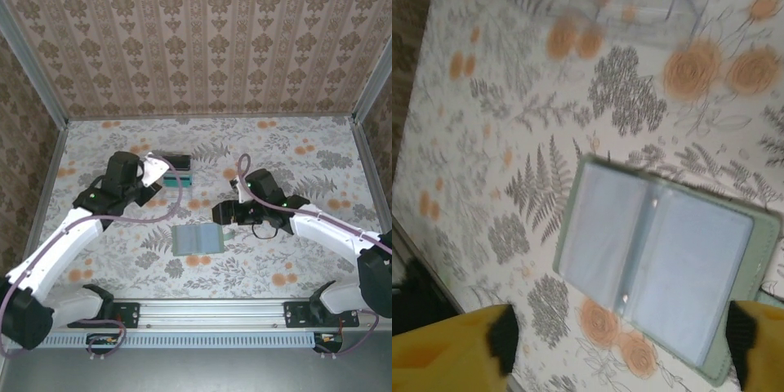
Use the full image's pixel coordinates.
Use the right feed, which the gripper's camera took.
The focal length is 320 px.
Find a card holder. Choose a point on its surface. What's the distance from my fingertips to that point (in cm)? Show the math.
Where the fingertips would meet: at (623, 317), depth ~ 9.3 cm
Card holder: at (661, 265), depth ~ 20.9 cm
Ahead = object depth - fingertip depth = 20.9 - 9.3 = 11.6 cm
Right of the fingertips ~ 2.7 cm
Down from the fingertips ~ 1.0 cm
Distance = sqrt(ahead**2 + right**2 + down**2) = sqrt(11.6**2 + 2.7**2 + 1.0**2) = 12.0 cm
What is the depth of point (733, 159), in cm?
19.1
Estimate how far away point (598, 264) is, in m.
0.235
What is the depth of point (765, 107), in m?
0.181
